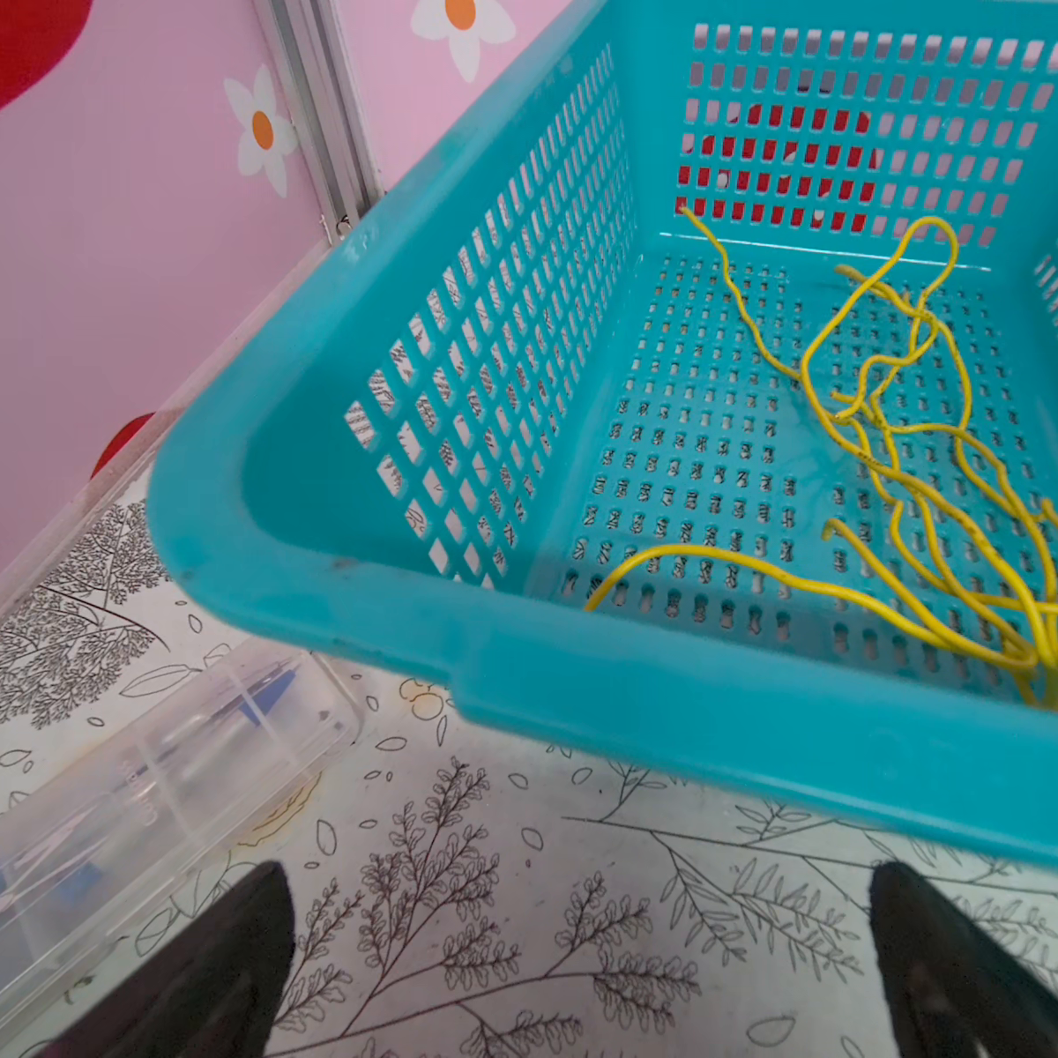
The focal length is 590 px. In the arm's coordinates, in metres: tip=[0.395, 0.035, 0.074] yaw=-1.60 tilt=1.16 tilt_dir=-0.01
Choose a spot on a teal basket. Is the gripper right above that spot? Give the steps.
Teal basket: at (507, 406)
Where the gripper would land: (591, 963)
Offset right in the image ≈ -0.024 m
Offset up in the image ≈ 0.135 m
Image right, in the arm's axes = (cos(yaw), sin(yaw)) = (cos(-1.60), sin(-1.60)) = (-0.029, -1.000)
Image up, in the arm's axes = (-sin(yaw), cos(yaw)) = (1.000, -0.029)
Move = offset right · image right + offset up · image up = -0.024 · (-0.029, -1.000) + 0.135 · (1.000, -0.029) = (0.136, 0.020) m
New position = tip + move = (0.395, 0.035) + (0.136, 0.020) = (0.531, 0.055) m
Distance to move = √(0.136² + 0.020²) = 0.137 m
Lined up (within 0.02 m)? 0.137 ≥ 0.02, so no
